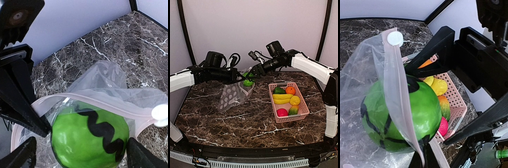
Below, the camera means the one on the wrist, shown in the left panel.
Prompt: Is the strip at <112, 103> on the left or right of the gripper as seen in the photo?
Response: right

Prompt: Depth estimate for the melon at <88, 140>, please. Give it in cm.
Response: 8.2

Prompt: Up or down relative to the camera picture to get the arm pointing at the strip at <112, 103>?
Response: up

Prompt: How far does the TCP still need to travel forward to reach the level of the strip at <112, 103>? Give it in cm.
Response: 2.1

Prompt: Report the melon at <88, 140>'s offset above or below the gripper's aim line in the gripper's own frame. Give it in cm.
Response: up by 1.5

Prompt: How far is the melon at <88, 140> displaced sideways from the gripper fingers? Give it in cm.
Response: right by 0.5

